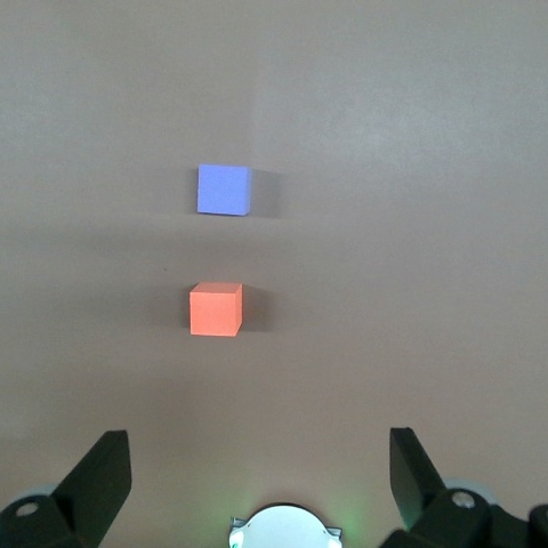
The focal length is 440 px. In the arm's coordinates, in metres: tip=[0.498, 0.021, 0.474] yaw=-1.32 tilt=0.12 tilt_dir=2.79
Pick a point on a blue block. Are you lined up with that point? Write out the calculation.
Blue block: at (224, 185)
Going straight down, the gripper lands at: (300, 246)
Offset right in the picture: about -0.094 m
Offset up in the picture: about 0.087 m
Picture right, in the arm's axes = (cos(yaw), sin(yaw)) = (cos(-1.32), sin(-1.32)) = (0.248, -0.969)
Picture up, in the arm's axes = (-sin(yaw), cos(yaw)) = (0.969, 0.248)
Move = offset right * picture right + offset up * picture up = -0.094 * (0.248, -0.969) + 0.087 * (0.969, 0.248) = (0.061, 0.113) m
Target = tip + move = (0.498, 0.021) + (0.061, 0.113) = (0.559, 0.134) m
Length of the move = sqrt(0.061^2 + 0.113^2) = 0.128 m
Lined up (within 0.02 m)? 0.128 >= 0.02, so no
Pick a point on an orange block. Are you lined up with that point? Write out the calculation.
Orange block: at (216, 303)
Going straight down, the gripper lands at: (300, 246)
Offset right in the picture: about -0.111 m
Offset up in the picture: about -0.067 m
Picture right, in the arm's axes = (cos(yaw), sin(yaw)) = (cos(-1.32), sin(-1.32)) = (0.248, -0.969)
Picture up, in the arm's axes = (-sin(yaw), cos(yaw)) = (0.969, 0.248)
Move = offset right * picture right + offset up * picture up = -0.111 * (0.248, -0.969) + (-0.067) * (0.969, 0.248) = (-0.092, 0.091) m
Target = tip + move = (0.498, 0.021) + (-0.092, 0.091) = (0.406, 0.112) m
Length of the move = sqrt((-0.092)^2 + 0.091^2) = 0.129 m
Lined up (within 0.02 m)? 0.129 >= 0.02, so no
